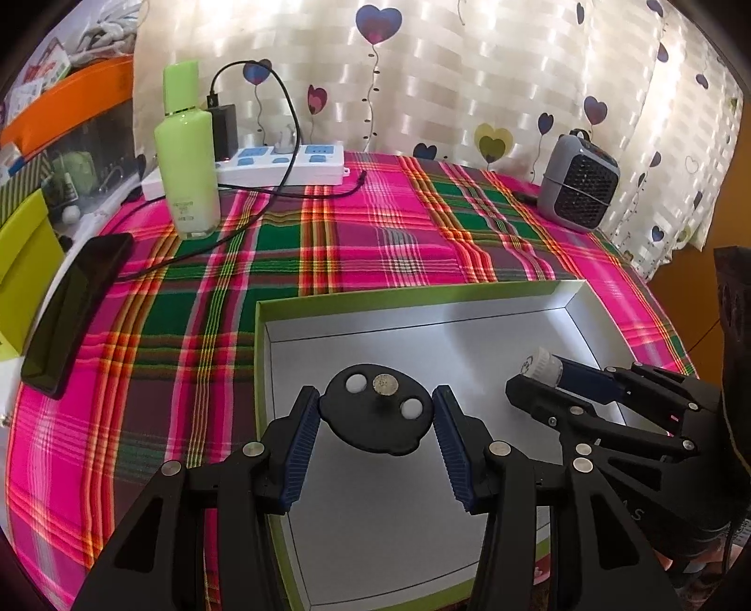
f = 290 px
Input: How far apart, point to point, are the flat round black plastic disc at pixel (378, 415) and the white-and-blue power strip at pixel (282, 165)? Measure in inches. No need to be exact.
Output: 11in
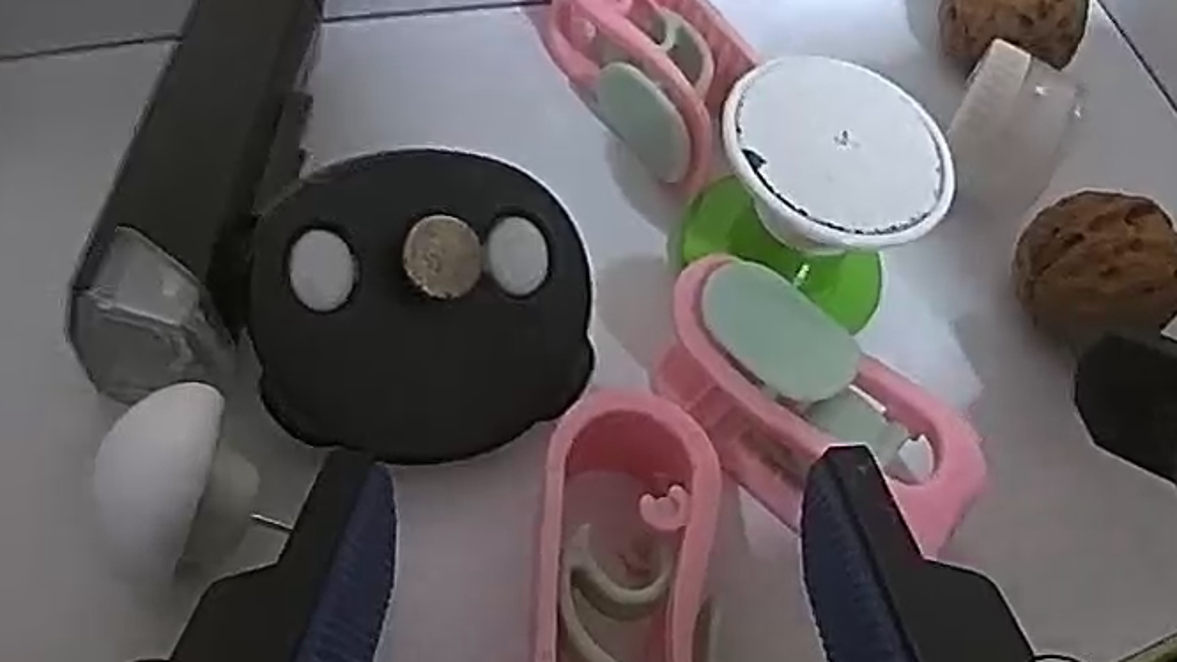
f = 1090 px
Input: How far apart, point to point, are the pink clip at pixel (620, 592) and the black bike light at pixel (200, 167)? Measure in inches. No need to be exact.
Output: 3in
